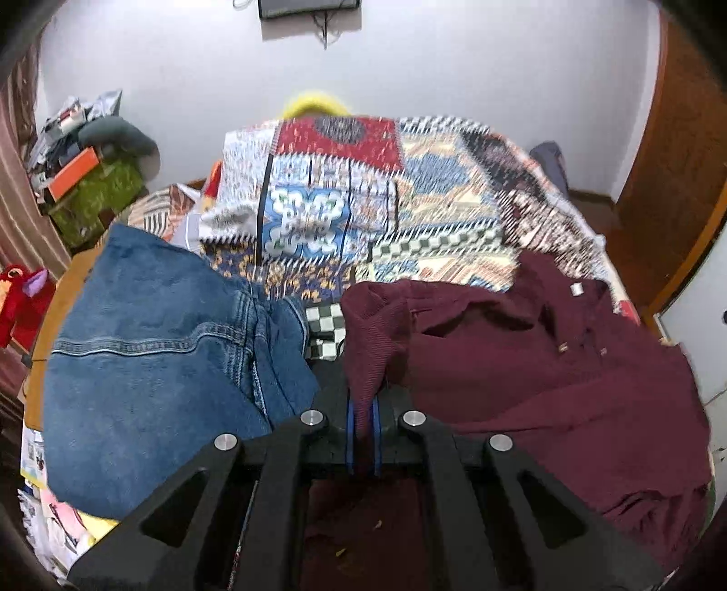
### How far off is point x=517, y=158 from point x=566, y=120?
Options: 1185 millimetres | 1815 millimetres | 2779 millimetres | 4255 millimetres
1185 millimetres

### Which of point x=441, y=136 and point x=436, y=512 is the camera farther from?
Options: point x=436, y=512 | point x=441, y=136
point x=441, y=136

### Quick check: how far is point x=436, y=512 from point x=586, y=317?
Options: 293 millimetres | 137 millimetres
293 millimetres

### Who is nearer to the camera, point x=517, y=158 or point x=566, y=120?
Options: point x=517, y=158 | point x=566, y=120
point x=517, y=158

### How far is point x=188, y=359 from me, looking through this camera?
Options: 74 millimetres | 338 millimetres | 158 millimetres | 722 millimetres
158 millimetres

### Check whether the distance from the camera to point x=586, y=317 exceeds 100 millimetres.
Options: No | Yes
Yes

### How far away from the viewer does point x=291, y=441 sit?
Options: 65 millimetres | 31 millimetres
65 millimetres

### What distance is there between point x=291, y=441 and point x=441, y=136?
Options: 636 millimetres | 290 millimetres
636 millimetres

